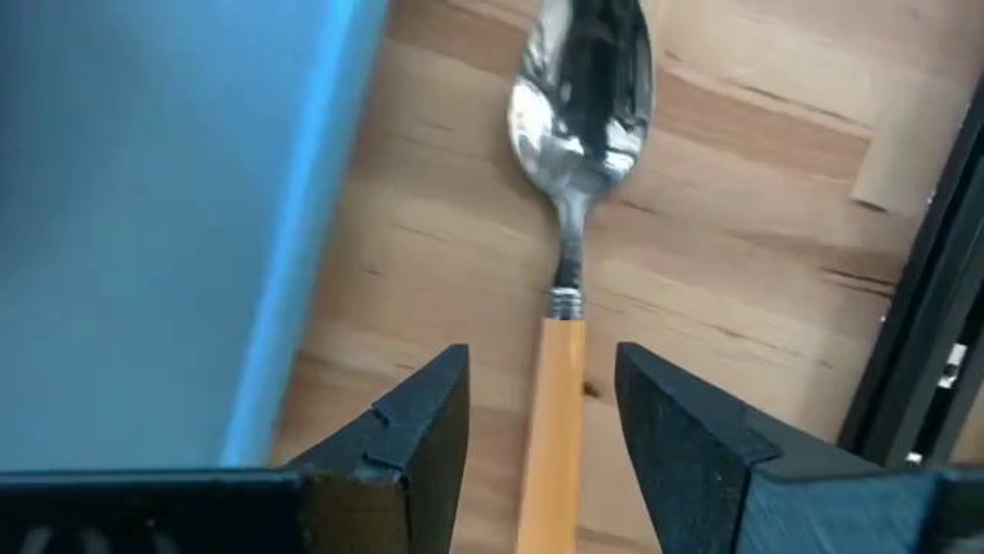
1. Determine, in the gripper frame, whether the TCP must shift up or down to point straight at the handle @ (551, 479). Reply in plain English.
To aim directly at the handle @ (551, 479), the end effector must shift, in its own frame, down.
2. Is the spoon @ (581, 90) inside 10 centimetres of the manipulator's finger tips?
yes
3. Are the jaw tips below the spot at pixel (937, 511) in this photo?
No.
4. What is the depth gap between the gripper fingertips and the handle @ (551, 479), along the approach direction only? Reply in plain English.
The forward distance from the fingertips along the gripper's axis to the handle @ (551, 479) is 0.039 metres.
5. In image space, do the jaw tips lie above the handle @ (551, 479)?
Yes.
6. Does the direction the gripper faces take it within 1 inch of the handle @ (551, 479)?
no
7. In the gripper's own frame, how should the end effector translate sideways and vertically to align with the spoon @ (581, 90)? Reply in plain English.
To center the spoon @ (581, 90) on the tool axis, the gripper moves 0.014 metres right and 0.056 metres up.
